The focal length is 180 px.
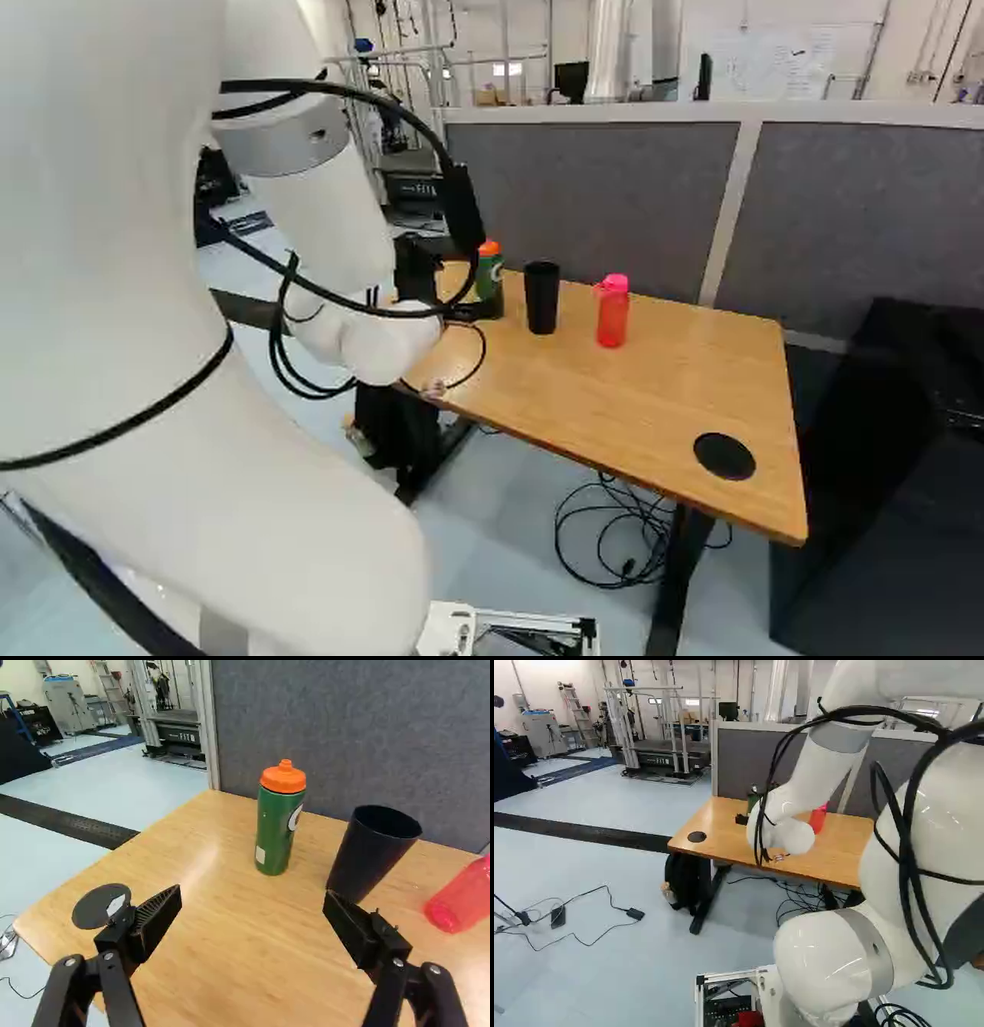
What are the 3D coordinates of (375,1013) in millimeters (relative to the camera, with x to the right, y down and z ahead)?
(55, 73, 79)

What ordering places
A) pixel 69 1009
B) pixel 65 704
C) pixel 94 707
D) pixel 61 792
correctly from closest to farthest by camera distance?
pixel 69 1009 → pixel 61 792 → pixel 65 704 → pixel 94 707

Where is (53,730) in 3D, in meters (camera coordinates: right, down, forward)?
(-4.167, -2.551, 3.663)

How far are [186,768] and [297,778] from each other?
9.905 feet

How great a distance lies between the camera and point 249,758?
600 millimetres

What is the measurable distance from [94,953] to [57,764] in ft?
14.016

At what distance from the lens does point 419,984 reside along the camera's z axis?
0.320 ft

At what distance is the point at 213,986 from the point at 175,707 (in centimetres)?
750.1

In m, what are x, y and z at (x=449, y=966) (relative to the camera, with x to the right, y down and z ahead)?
(0.307, 0.180, 0.269)

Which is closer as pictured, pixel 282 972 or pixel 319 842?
pixel 282 972

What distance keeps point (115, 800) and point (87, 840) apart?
2.326 ft

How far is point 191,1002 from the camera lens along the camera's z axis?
235 mm

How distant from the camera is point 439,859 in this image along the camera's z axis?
0.447m

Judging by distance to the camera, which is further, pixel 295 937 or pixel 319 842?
pixel 319 842

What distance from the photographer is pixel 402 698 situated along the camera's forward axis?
0.382 metres

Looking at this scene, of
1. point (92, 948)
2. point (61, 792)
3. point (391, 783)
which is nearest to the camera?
point (92, 948)

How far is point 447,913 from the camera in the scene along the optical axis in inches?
11.66

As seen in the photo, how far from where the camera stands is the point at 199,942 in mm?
292

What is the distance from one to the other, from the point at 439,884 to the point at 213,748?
723mm

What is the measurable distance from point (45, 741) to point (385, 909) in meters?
6.078

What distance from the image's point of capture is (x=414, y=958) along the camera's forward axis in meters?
0.279

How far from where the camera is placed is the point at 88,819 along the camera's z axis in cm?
178.8

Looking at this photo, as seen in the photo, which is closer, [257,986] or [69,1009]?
[69,1009]
